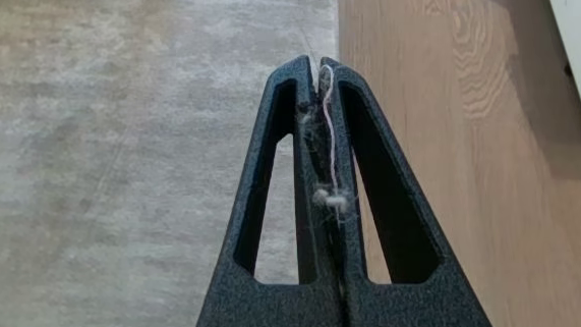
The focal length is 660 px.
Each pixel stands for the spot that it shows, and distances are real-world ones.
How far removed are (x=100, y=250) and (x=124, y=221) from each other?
70 mm

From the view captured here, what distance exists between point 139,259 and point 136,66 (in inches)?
18.00

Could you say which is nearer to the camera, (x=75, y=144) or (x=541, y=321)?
(x=541, y=321)

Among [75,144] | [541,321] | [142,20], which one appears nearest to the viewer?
[541,321]

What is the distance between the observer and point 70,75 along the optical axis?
55.89 inches

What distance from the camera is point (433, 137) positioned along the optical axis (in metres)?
1.43

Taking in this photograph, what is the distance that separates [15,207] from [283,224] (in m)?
0.51

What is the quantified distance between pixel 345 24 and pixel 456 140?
0.39 meters

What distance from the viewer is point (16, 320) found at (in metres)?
1.13

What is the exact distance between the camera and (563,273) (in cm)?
128.4

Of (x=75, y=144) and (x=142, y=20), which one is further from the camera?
(x=142, y=20)

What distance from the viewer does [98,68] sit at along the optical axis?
4.716 feet

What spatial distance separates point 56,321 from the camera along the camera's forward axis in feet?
3.74

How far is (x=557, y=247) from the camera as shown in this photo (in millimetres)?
1313

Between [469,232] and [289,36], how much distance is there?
59.8cm

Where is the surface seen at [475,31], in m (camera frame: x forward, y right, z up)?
(1.616, 0.446, 0.322)

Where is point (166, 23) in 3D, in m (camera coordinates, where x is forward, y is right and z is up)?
(1.523, -0.291, 0.325)

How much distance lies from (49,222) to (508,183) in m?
0.91

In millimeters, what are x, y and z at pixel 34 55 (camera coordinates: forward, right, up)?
(1438, -571, 239)

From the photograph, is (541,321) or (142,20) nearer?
(541,321)

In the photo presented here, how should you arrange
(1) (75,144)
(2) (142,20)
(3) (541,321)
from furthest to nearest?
(2) (142,20), (1) (75,144), (3) (541,321)

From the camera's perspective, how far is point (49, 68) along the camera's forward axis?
1424 millimetres

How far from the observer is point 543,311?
123.9 cm
